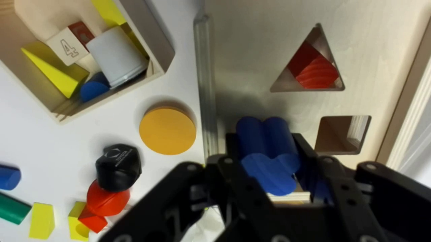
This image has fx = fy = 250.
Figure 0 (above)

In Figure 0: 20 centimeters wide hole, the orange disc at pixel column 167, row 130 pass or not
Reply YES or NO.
YES
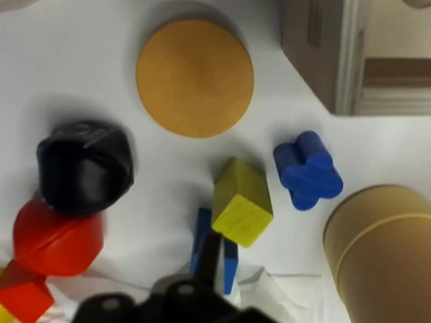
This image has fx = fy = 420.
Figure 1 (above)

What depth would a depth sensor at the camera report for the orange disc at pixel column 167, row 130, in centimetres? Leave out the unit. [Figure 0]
30.8
